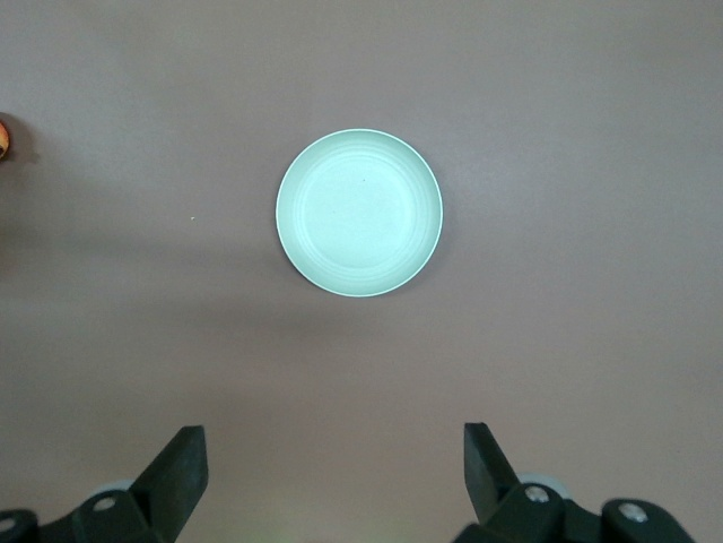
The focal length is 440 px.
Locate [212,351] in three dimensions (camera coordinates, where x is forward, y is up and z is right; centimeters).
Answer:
(64.5, -11.5, -22.3)

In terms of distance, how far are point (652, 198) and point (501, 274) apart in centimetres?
23.2

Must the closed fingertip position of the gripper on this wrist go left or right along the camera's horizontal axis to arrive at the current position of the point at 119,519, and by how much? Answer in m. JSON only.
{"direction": "left", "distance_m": 0.044}

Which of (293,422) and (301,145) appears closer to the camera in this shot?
(301,145)

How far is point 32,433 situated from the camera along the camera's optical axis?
0.668 meters

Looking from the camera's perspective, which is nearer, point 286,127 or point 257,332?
point 286,127

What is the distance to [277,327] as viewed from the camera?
63.8cm

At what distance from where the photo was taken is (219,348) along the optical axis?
0.644 m

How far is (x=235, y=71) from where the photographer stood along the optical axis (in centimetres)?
59.1

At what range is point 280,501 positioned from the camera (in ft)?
2.214

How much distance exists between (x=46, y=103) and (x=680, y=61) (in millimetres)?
864

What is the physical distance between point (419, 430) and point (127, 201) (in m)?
0.540

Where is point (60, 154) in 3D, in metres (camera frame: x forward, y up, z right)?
(0.611, 0.168, -0.429)

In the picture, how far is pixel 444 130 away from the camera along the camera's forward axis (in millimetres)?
596

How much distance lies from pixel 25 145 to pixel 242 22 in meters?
0.352

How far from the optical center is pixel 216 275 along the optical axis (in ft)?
2.065

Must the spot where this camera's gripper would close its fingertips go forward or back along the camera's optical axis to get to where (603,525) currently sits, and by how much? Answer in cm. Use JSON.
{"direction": "back", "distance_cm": 6.6}

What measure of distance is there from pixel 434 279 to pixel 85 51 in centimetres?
57.4

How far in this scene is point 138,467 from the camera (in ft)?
2.202

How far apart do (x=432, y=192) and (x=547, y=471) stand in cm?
45.4

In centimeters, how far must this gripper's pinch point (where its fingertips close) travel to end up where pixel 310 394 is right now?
50.6

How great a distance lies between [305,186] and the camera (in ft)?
1.974

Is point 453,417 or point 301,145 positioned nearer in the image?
point 301,145

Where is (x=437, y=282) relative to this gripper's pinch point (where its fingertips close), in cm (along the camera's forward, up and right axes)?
(46.0, 4.7, 11.6)

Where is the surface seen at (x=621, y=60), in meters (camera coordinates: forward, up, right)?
(0.578, 0.284, 0.344)
